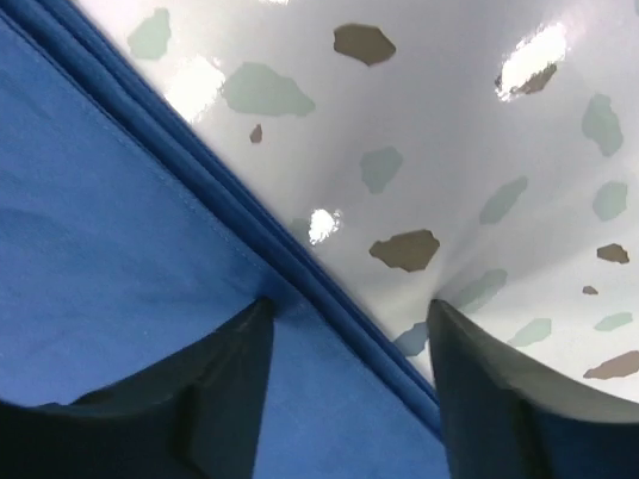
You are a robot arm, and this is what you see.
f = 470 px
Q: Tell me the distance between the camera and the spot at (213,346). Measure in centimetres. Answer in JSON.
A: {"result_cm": 10.3}
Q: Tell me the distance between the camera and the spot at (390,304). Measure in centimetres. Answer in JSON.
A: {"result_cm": 14.9}
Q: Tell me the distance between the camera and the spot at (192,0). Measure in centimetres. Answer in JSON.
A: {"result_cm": 10.5}
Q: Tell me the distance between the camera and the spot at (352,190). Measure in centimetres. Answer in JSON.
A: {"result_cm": 12.7}
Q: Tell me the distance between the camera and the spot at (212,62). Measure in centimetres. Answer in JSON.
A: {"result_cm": 11.2}
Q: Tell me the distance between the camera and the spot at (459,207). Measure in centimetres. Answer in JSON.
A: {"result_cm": 12.6}
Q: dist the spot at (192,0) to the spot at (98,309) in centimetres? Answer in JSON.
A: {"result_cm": 10.4}
